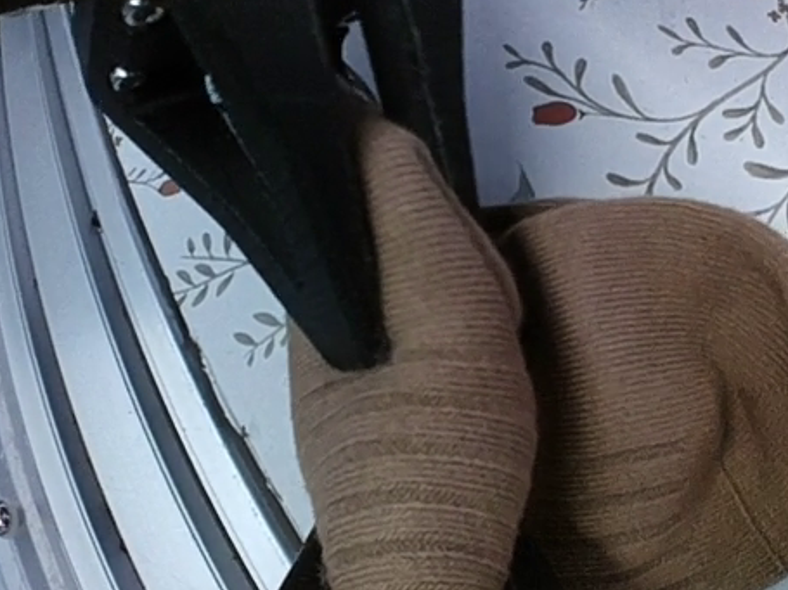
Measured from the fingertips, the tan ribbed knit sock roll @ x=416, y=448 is 0.036 meters away.
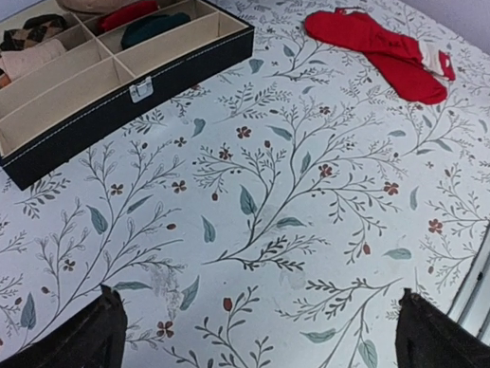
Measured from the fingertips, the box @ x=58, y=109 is 0.343 meters away.
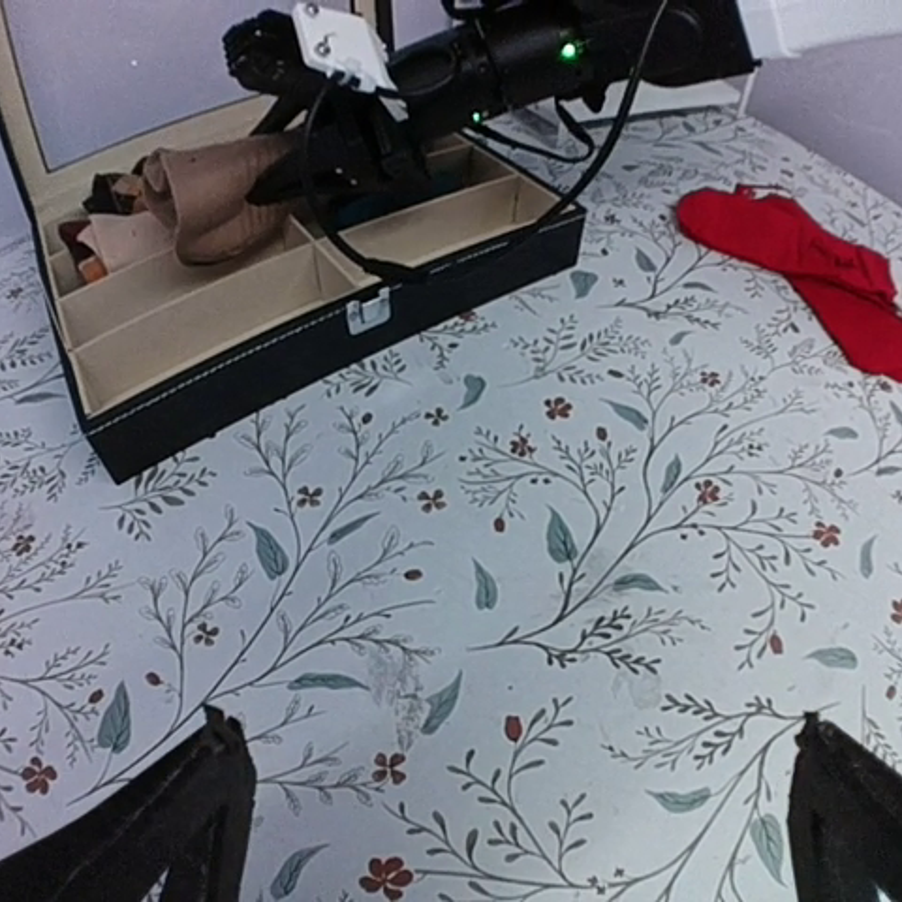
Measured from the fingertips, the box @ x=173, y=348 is 0.341 meters away.
